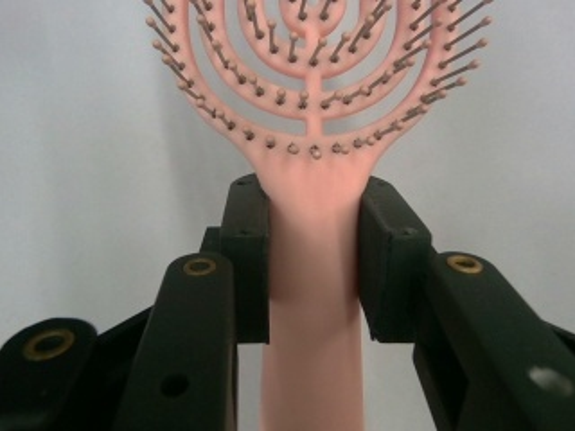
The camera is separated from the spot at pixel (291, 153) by 9.1 cm.
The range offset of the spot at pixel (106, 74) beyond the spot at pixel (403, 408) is 2.9 cm.
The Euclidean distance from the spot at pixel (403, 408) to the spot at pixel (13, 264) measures 16.4 cm.
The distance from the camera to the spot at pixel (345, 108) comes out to 8.9 cm.
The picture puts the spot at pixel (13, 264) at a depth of 15.6 cm.
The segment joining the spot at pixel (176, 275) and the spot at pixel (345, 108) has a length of 5.2 cm.
